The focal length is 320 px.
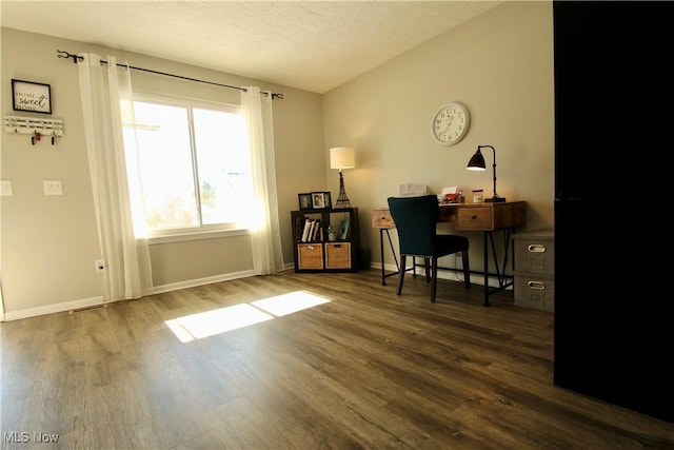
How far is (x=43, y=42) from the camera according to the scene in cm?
280

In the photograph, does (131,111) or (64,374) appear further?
(131,111)

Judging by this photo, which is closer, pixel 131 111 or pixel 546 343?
pixel 546 343

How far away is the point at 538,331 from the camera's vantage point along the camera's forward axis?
6.45 ft

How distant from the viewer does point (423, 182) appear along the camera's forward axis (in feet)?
11.4

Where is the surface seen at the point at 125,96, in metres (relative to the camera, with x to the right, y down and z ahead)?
(-2.04, -1.24, 3.12)

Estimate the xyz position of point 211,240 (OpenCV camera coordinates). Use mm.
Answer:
(-1476, 185, 3783)

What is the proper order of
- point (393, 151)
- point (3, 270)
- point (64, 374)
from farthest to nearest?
point (393, 151), point (3, 270), point (64, 374)

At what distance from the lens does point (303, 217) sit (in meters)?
4.19

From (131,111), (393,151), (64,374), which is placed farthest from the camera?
(393,151)

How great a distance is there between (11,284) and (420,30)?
4250 millimetres

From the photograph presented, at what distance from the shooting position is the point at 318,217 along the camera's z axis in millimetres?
4570

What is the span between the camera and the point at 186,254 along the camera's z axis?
3.60 m

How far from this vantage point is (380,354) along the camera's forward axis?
1772mm

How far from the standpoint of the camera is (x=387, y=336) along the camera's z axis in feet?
6.57

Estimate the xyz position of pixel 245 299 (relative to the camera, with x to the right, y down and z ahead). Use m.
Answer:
(-0.85, 0.70, 3.00)

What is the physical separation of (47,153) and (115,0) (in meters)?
1.42

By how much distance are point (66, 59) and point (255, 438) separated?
3.56 metres

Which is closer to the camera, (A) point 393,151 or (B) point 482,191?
(B) point 482,191

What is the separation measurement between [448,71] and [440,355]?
2.67 metres

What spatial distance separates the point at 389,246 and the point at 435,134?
1433 millimetres

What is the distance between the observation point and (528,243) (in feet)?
7.81

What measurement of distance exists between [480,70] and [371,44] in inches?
44.0
